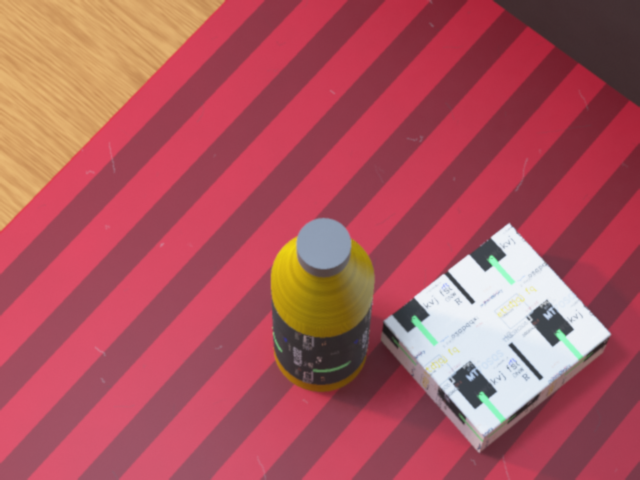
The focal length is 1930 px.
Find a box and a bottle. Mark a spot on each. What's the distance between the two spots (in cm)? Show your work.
Box: at (494, 337), depth ≈ 118.9 cm
Bottle: at (321, 307), depth ≈ 108.7 cm
Gap across the image ≈ 10.9 cm
Depth gap = 118.9 - 108.7 = 10.2 cm
Straight-line distance = √(gap across the image² + depth gap²) = √(10.9² + 10.2²) = 14.9 cm
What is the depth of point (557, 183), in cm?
126.8
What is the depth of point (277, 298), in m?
1.102
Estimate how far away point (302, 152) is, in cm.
127.5
